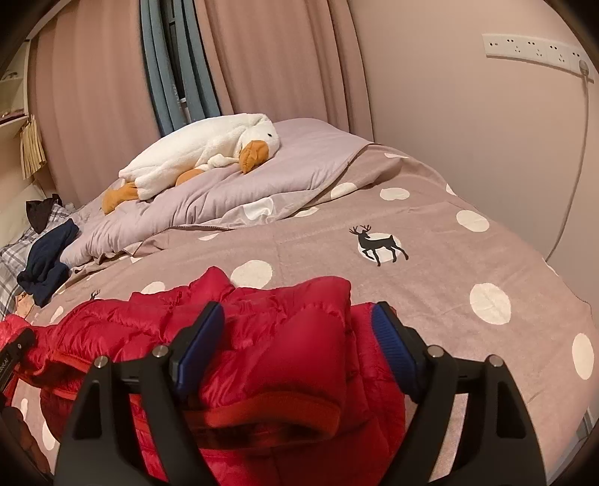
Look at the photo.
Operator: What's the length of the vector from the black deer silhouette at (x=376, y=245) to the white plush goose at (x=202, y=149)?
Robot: 55.3 cm
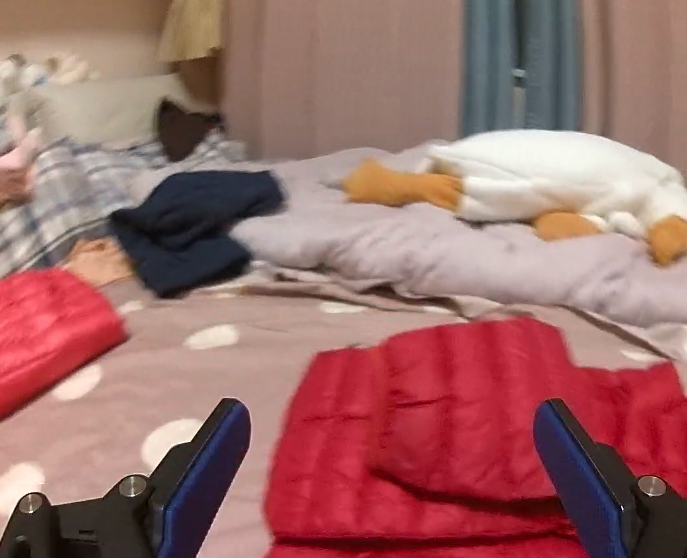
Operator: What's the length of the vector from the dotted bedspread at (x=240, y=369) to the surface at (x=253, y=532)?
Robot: 20.5 cm
